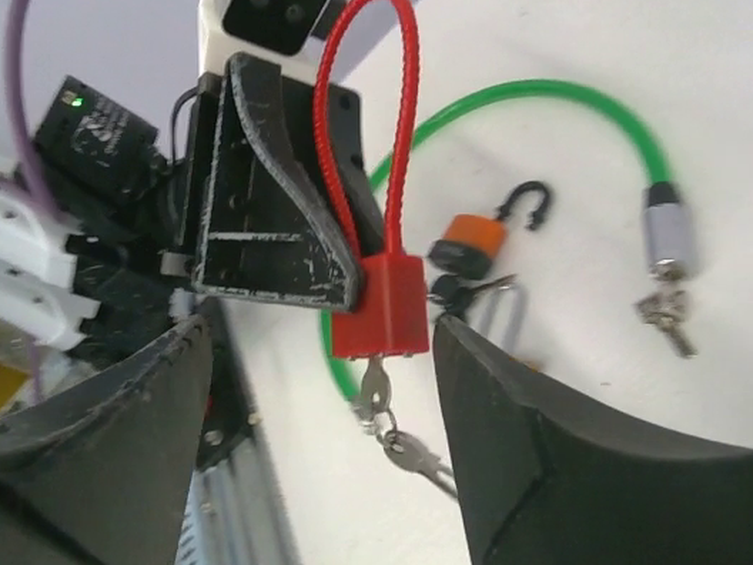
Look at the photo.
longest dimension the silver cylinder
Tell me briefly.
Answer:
close to 4.2 cm
